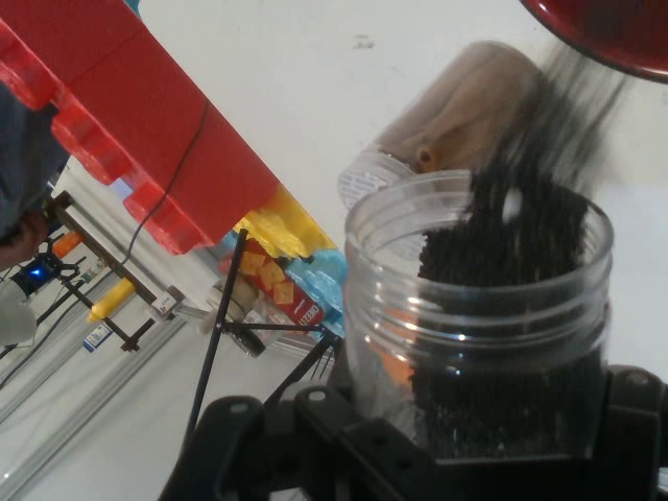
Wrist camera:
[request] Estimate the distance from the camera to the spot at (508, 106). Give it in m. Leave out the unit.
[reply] 0.35
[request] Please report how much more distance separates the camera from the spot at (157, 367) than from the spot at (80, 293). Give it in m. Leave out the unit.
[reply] 0.43
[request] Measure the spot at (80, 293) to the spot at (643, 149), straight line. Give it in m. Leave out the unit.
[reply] 1.93
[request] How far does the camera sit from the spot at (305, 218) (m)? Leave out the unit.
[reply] 1.00
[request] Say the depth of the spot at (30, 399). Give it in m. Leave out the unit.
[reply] 2.86
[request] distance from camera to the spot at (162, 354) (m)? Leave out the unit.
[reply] 2.51
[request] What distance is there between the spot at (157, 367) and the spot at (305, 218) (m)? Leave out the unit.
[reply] 1.65
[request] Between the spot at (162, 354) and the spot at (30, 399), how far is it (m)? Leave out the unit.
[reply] 0.81
